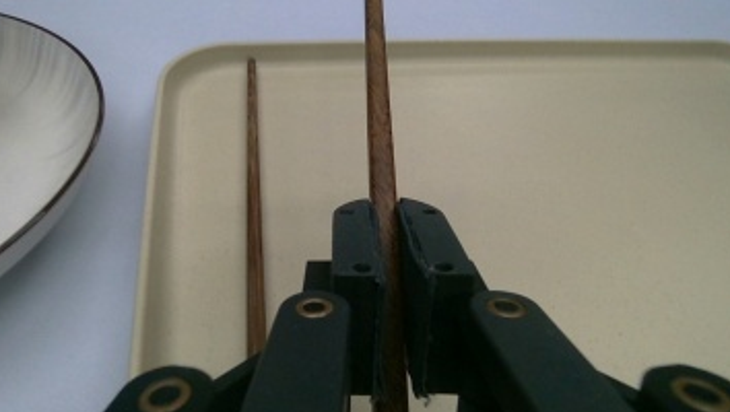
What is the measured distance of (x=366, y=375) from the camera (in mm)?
78

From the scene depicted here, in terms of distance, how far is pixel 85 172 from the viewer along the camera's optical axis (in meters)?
0.136

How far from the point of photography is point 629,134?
24.0 centimetres

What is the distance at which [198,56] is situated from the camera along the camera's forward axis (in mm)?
219

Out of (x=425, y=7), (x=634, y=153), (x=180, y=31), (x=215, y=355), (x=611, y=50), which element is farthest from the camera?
(x=425, y=7)

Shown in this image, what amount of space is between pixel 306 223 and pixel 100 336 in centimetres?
7.7

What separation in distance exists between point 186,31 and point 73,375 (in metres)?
0.200

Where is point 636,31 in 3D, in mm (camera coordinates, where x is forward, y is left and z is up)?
(339, -197, 127)

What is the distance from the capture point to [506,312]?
0.072m

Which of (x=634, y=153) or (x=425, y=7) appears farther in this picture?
(x=425, y=7)

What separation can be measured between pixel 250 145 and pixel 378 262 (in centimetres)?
12.7

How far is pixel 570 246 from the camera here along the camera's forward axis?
181 mm

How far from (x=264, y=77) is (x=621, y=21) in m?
0.281

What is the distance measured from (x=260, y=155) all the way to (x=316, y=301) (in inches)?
5.07

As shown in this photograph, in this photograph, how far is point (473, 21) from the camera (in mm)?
313

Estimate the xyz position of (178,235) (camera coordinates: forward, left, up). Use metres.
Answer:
(0.155, 0.066, -0.011)

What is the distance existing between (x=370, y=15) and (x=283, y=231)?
0.082m

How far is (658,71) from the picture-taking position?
29.6cm

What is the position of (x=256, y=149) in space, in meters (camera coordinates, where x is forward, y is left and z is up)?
(0.190, 0.047, 0.024)

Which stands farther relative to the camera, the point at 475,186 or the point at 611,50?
the point at 611,50

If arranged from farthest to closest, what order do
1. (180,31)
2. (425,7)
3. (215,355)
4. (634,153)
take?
(425,7) > (180,31) > (634,153) > (215,355)

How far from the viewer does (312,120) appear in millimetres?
211

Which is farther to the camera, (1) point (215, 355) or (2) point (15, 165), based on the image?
(2) point (15, 165)
